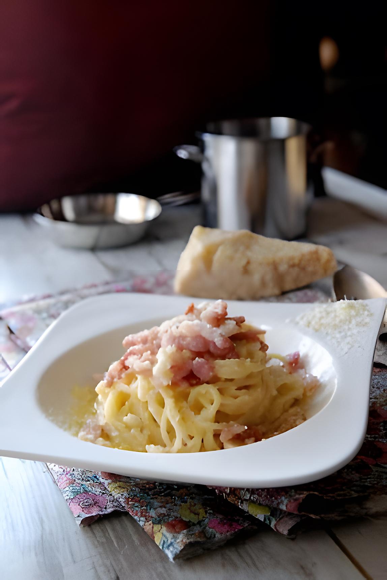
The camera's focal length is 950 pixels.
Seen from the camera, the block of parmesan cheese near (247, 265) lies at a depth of 78 centimetres.
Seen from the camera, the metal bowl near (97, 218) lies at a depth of 97 centimetres.
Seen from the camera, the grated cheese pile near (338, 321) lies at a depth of 58 centimetres.
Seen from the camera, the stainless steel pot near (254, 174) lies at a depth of 87 centimetres.
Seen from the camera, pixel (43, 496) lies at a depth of 54 centimetres.
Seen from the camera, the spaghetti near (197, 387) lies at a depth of 54 centimetres.
